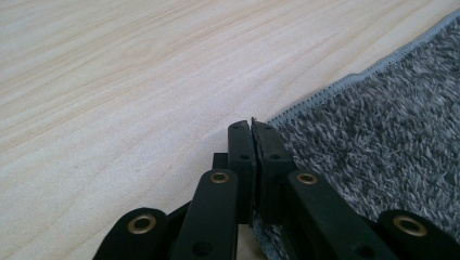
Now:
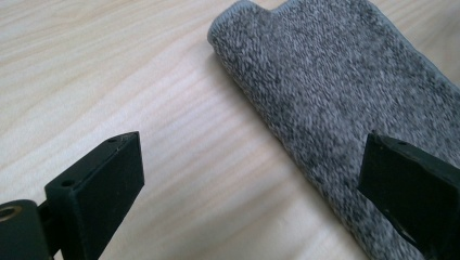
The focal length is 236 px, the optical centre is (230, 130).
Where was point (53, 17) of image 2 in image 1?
[123, 58]
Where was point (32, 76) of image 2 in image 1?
[101, 131]
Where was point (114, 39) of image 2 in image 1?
[190, 83]
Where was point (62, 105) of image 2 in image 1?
[134, 169]
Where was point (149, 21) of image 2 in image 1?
[228, 59]
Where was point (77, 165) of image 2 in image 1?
on the gripper
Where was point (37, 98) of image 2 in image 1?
[107, 159]
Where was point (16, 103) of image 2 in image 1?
[85, 166]
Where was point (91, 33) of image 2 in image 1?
[164, 75]
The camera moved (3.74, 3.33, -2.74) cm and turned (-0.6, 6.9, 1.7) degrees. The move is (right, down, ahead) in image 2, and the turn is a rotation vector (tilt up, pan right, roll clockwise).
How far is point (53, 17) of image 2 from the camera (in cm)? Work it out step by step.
Same point in image 1: (123, 58)
Lens distortion: small
Corrected for the turn = (123, 58) rotated by (0.6, -6.9, -1.7) degrees = (84, 54)
Parallax in y = 54 - 17 = 37 px
Pixels from centre = 54 - 130 = -76 px
Depth = (focal length · move down - pixels from centre · move ahead) / parallax = (236 · 3.33 - (-76) · (-2.74)) / 37 = (785.88 - 208.24) / 37 = 577.64 / 37 = 15.6 cm
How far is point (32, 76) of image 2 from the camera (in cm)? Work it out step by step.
Same point in image 1: (101, 131)
Lens distortion: small
Corrected for the turn = (101, 131) rotated by (0.6, -6.9, -1.7) degrees = (61, 133)
Parallax in y = 133 - 76 = 57 px
Pixels from centre = 133 - 130 = 3 px
Depth = (focal length · move down - pixels from centre · move ahead) / parallax = (236 · 3.33 - 3 · (-2.74)) / 57 = (785.88 - (-8.22)) / 57 = 794.1 / 57 = 13.9 cm
